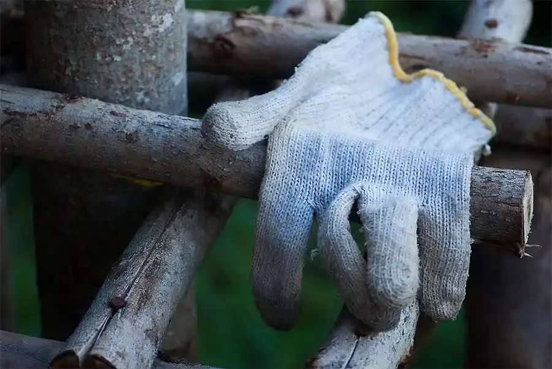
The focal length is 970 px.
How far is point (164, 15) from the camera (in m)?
0.655
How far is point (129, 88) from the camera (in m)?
0.664
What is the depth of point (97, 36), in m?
0.640
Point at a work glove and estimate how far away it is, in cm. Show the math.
Pixel: (364, 167)
Edge pixels: (339, 37), (383, 328)
Span in the image = √((383 - 339)² + (328 - 37)²) = 294 px
Real span ≈ 17.5 cm
Distance from the camera = focal length × real span / span in the image = 970 × 17.5 / 294 = 57.7 cm
